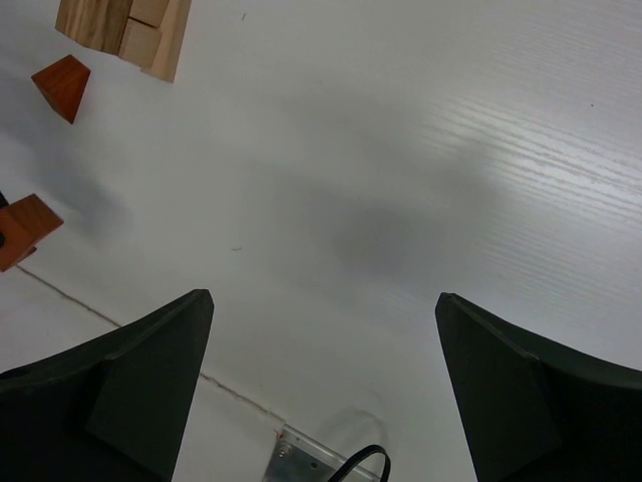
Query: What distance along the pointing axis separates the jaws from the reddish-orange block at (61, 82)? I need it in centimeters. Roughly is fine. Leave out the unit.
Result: 27
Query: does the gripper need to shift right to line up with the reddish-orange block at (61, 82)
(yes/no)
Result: No
